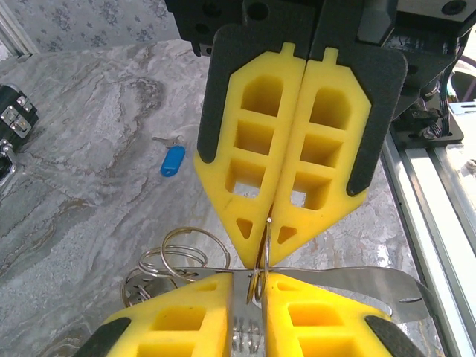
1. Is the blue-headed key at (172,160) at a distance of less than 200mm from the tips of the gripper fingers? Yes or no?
No.
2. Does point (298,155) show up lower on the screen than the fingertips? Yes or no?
No.
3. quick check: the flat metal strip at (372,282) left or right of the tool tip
The answer is right.
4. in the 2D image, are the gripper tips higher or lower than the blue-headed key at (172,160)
In the 2D image, the gripper tips appear lower than the blue-headed key at (172,160).
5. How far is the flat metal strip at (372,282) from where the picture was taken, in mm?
About 238mm from the camera.
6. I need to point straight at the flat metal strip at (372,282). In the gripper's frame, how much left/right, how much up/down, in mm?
Move the gripper 105mm to the right and 108mm down.
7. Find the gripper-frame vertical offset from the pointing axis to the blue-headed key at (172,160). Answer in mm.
The TCP, moving up or down in the gripper's frame to center on the blue-headed key at (172,160), needs to go 62mm down.
